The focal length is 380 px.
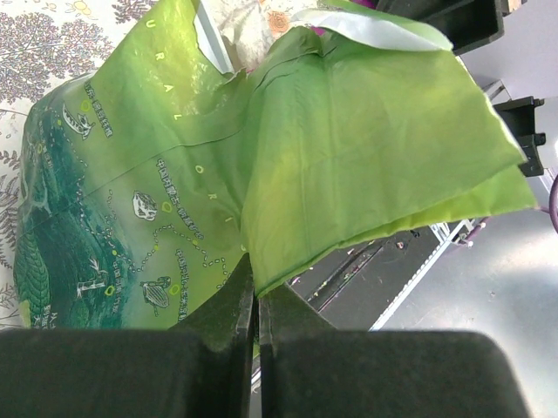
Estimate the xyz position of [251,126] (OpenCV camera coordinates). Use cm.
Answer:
(-1.2, -3.4, 15.5)

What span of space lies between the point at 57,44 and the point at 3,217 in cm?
16.6

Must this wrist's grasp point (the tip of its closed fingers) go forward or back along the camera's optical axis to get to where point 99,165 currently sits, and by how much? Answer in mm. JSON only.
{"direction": "forward", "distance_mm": 21}

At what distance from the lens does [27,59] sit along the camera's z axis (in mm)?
319

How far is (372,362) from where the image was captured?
3.2 cm

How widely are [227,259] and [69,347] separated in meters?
0.124

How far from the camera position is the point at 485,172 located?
0.100 m

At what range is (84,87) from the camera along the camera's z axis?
0.167m

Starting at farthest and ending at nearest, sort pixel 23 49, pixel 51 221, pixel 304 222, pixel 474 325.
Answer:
1. pixel 474 325
2. pixel 23 49
3. pixel 51 221
4. pixel 304 222

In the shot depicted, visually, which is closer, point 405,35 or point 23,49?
point 405,35

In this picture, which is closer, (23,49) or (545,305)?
(23,49)

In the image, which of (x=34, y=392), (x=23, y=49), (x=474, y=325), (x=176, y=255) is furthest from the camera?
(x=474, y=325)

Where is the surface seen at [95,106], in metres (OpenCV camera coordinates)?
(-0.083, -0.046, 0.166)

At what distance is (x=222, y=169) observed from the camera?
6.20 inches

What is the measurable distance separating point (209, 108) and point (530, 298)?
24.79 inches

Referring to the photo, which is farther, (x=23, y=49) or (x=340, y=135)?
(x=23, y=49)

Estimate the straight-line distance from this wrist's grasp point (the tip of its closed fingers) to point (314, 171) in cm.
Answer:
5.0

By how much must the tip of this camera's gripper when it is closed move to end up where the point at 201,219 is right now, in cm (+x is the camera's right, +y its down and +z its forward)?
(-2.4, -1.6, 0.7)

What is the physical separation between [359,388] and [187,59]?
6.46 inches

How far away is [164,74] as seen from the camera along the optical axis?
0.534 ft

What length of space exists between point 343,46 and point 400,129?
0.130ft

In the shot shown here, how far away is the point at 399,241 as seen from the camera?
1.573 feet

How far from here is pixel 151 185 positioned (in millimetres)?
160

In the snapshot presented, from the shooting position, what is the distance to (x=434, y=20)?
0.203 meters

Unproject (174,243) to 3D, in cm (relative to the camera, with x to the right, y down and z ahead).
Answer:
(-4.5, 1.5, 16.0)

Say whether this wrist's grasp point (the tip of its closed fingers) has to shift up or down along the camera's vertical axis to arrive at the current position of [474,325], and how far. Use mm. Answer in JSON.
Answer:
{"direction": "down", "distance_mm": 138}

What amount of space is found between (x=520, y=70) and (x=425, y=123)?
727 mm
